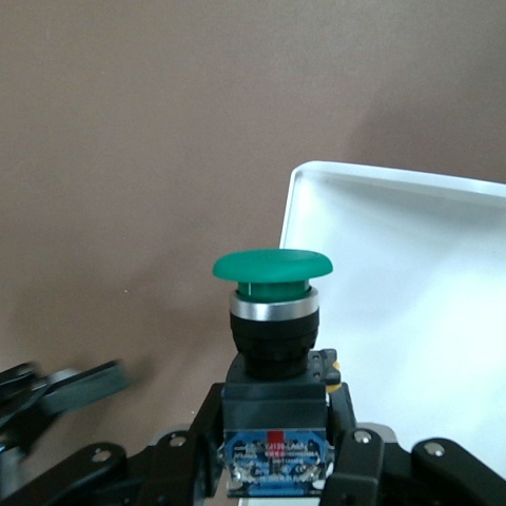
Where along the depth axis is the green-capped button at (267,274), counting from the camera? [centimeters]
12.4 cm

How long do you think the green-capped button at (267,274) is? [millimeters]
34 mm

